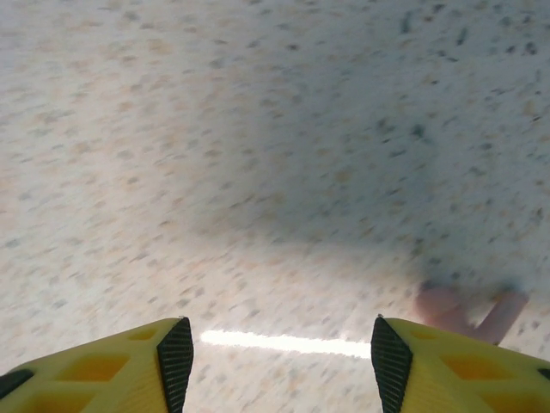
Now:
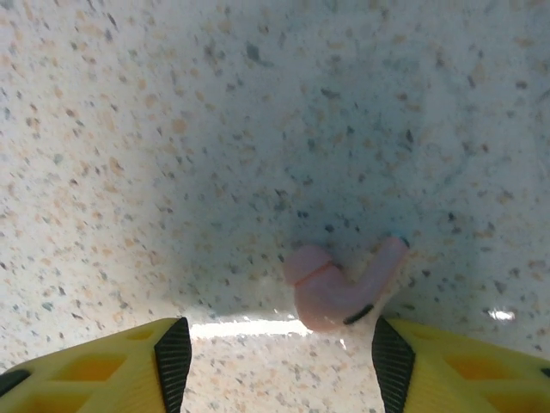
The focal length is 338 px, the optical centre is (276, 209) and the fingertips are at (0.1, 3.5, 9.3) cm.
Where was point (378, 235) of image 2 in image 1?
[497, 286]
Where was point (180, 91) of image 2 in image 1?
[350, 150]
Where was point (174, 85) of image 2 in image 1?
[346, 144]
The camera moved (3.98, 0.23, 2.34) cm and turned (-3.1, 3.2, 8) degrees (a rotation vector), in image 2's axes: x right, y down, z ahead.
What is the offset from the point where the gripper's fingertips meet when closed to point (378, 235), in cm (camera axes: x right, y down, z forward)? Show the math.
Same point in image 1: (497, 286)
Lens distortion: small
With the camera's turn undone = (497, 286) rotated by (3.1, -3.2, -8) degrees = (476, 236)
Shift in x = 476 - 378 = 98 px
Pixels from centre = 476 - 276 = 200 px
Depth = (focal length * move right - pixels from centre * move ahead) / shift = (338 * 3.98 - 200 * 2.34) / 98 = (1345.24 - 468) / 98 = 877.24 / 98 = 9.0 cm
Right of the camera = (x - centre x) * depth / focal length = (378 - 276) * 9.0 / 338 = 2.7 cm
Down from the camera = (y - centre y) * depth / focal length = (235 - 209) * 9.0 / 338 = 0.7 cm
Offset = (right, down, depth) - fingertips = (2.7, 0.7, 9.0) - (0.1, 3.5, 9.3) = (2.6, -2.8, -0.3) cm
If I closed now, would that point be between the fingertips? no
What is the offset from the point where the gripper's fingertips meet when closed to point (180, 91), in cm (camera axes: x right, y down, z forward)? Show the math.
Same point in image 1: (350, 150)
Lens distortion: small
With the camera's turn undone = (350, 150) rotated by (3.1, -3.2, -8) degrees = (321, 123)
Shift in x = 321 - 180 = 141 px
Pixels from centre = 321 - 276 = 45 px
Depth = (focal length * move right - pixels from centre * move ahead) / shift = (338 * 3.98 - 45 * 2.34) / 141 = (1345.24 - 105.3) / 141 = 1239.94 / 141 = 8.8 cm
Right of the camera = (x - centre x) * depth / focal length = (180 - 276) * 8.8 / 338 = -2.5 cm
Down from the camera = (y - centre y) * depth / focal length = (91 - 209) * 8.8 / 338 = -3.1 cm
Offset = (right, down, depth) - fingertips = (-2.5, -3.1, 8.8) - (0.1, 3.5, 9.3) = (-2.6, -6.6, -0.5) cm
If I closed now, would that point be between the fingertips? no
